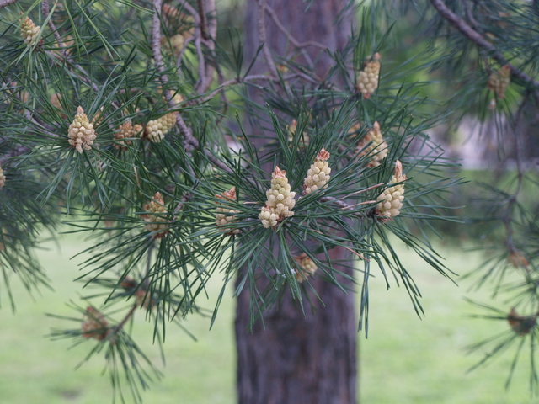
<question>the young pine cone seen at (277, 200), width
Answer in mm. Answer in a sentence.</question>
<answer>From the image, the width of the young pine cone seen at (277, 200) is estimated at 14 millimeters.</answer>
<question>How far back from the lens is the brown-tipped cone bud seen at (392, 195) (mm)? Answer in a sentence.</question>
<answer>The estimated depth of the brown-tipped cone bud seen at (392, 195) from the camera is 374 millimeters.</answer>
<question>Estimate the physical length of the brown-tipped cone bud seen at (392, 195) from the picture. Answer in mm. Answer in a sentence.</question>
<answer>The estimated length of the brown-tipped cone bud seen at (392, 195) is 31 millimeters.</answer>
